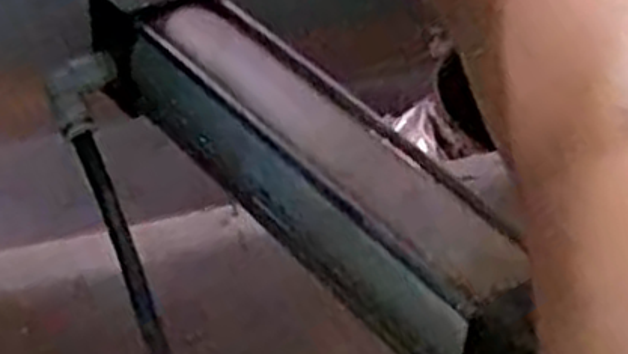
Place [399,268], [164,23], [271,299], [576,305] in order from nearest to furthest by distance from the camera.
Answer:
1. [576,305]
2. [399,268]
3. [164,23]
4. [271,299]

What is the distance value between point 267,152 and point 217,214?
0.37 meters

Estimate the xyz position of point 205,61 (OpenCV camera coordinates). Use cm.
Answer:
(-4.1, -4.4, 40.4)

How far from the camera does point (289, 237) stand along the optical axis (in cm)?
37.9

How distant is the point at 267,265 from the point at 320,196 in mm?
380

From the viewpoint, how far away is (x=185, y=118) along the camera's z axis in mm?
402

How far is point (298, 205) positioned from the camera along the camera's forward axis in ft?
1.20

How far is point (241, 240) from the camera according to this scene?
73.4 cm

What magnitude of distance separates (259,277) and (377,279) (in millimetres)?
389

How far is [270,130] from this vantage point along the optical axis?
37.4 cm

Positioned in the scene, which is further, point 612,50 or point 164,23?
point 164,23

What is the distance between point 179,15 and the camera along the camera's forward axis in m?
0.42

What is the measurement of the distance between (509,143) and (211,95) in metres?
0.18

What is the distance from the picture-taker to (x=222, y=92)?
1.276 ft

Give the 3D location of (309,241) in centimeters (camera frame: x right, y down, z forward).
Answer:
(-0.2, 2.2, 36.7)

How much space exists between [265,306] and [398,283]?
393 millimetres

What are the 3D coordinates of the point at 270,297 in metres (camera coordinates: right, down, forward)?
(-0.029, 0.081, 0.720)

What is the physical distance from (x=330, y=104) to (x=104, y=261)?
363 millimetres

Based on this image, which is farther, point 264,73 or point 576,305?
point 264,73

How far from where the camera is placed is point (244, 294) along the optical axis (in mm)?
721

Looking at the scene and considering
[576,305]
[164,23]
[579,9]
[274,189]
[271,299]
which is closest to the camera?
[576,305]

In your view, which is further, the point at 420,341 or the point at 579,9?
the point at 420,341

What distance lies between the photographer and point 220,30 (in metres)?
0.42
